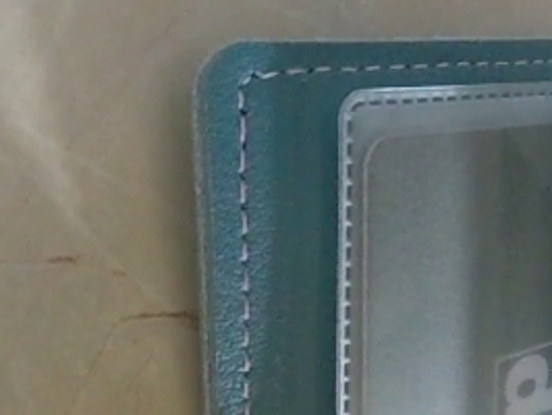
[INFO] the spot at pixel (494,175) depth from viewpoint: 101 millimetres
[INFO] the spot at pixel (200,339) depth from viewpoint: 85 millimetres
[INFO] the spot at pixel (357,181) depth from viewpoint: 88 millimetres
